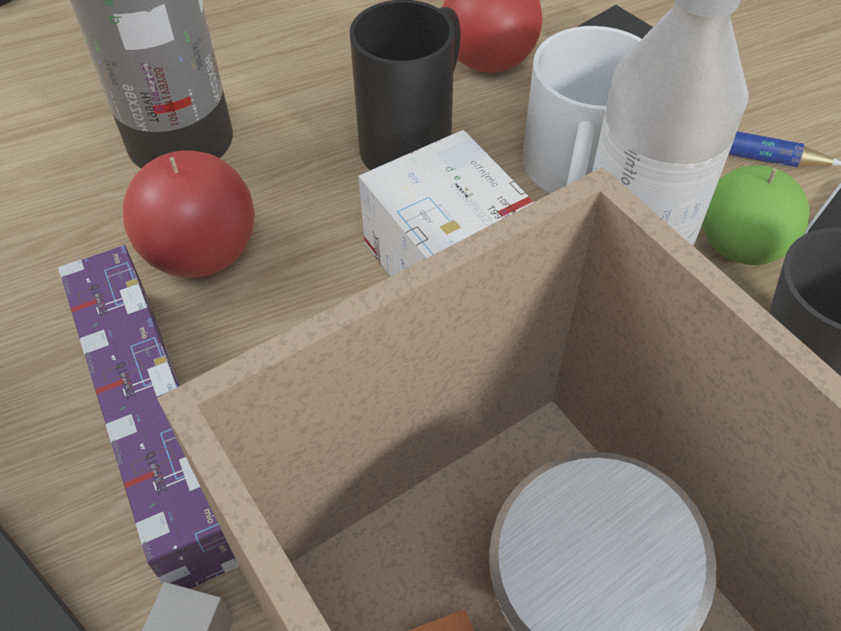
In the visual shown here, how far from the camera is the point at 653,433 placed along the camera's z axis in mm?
407

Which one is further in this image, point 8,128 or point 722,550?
point 8,128

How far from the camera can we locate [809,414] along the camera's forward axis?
30.6cm

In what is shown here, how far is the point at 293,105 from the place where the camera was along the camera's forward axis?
64.1 centimetres

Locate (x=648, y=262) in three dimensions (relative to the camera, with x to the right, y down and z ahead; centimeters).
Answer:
(9.1, -2.1, 34.6)

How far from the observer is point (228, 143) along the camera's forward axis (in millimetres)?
613

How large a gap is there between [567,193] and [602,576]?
0.150 metres

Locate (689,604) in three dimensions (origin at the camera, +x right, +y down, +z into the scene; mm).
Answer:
(97, 105, 313)

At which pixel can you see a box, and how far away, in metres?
[141,421], 0.430 metres

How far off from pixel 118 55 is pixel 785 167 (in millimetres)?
445

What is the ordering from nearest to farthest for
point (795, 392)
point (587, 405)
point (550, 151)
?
point (795, 392) → point (587, 405) → point (550, 151)

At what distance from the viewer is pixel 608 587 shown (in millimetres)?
321

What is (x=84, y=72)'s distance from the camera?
666 mm

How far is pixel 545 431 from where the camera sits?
47.5 centimetres

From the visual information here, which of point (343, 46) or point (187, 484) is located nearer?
point (187, 484)

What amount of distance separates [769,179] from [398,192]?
219 millimetres

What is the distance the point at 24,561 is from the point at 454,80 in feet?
1.445

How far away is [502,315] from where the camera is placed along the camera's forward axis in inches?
14.90
